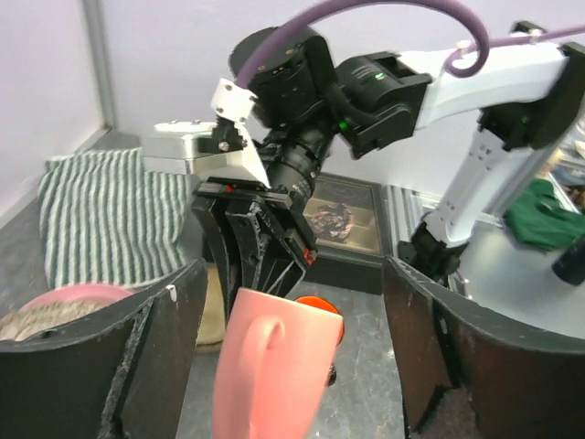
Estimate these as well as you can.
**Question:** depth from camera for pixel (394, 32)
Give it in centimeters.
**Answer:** approx. 70.0 cm

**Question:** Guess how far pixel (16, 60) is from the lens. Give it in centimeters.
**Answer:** approx. 59.7 cm

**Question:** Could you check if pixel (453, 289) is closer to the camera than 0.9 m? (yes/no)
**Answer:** yes

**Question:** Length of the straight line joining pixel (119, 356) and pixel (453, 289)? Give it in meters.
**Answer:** approx. 0.730 m

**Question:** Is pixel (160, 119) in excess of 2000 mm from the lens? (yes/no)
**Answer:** no

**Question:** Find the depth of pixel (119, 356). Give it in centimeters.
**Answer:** approx. 7.7 cm

